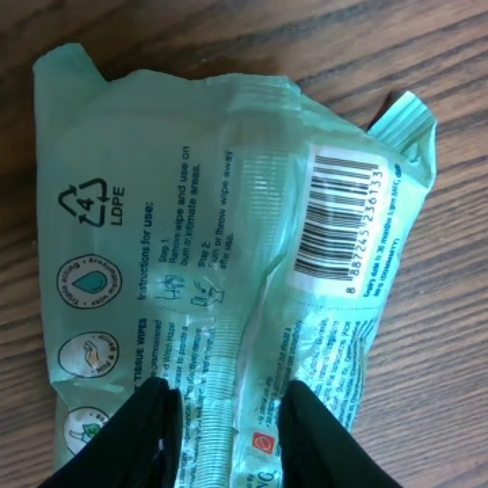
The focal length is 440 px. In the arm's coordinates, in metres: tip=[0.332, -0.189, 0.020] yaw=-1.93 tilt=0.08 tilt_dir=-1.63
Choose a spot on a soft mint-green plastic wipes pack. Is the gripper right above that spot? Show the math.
Soft mint-green plastic wipes pack: at (229, 205)
Where the gripper would land: (222, 394)
Error right in the image ~ 0.002 m
Error up in the image ~ 0.043 m
Image right, in the arm's axes = (cos(yaw), sin(yaw)) = (cos(-1.93), sin(-1.93)) = (-0.352, -0.936)
Image up, in the arm's axes = (-sin(yaw), cos(yaw)) = (0.936, -0.352)
Move = error right * image right + error up * image up = 0.002 * (-0.352, -0.936) + 0.043 * (0.936, -0.352) = (0.040, -0.017) m
New position = tip + move = (0.332, -0.189) + (0.040, -0.017) = (0.372, -0.206) m
Length of the move = sqrt(0.040**2 + (-0.017)**2) = 0.043 m
Lined up (within 0.02 m)? 0.043 >= 0.02, so no
